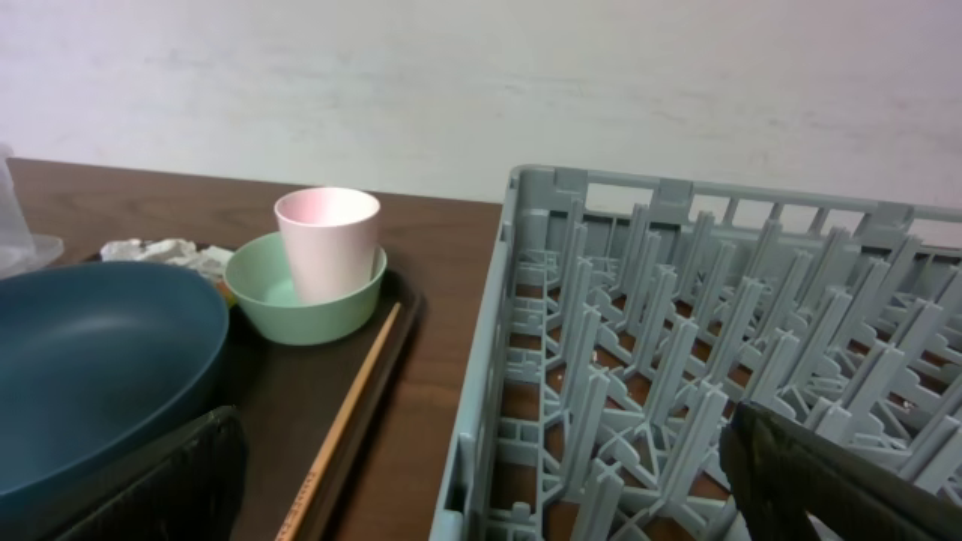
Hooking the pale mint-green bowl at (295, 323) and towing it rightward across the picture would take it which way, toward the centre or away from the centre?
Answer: toward the centre
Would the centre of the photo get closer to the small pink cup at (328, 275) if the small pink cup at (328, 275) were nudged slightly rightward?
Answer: yes
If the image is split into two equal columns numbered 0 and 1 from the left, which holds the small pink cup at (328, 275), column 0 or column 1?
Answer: column 0
